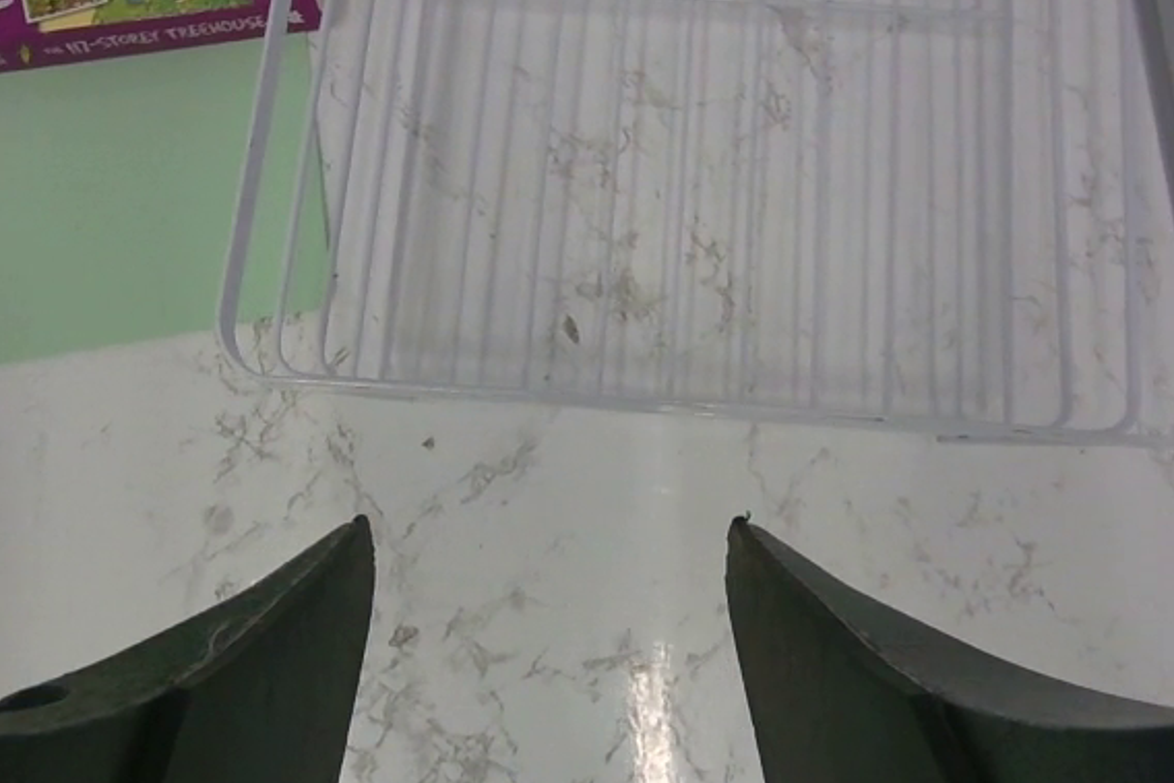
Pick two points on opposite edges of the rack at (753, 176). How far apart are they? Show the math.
Real span: about 42.7 cm
Edges: (242, 190), (1166, 190)
Span in the image = 1166 - 242 = 924 px
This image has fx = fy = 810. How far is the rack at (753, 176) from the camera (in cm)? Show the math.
Distance = focal length * real span / span in the image = 810 * 42.7 / 924 = 37.4 cm
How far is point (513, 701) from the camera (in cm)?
33.5
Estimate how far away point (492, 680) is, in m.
0.336
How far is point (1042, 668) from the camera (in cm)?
33.3
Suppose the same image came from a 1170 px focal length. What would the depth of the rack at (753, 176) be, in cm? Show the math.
Distance = focal length * real span / span in the image = 1170 * 42.7 / 924 = 54.1 cm
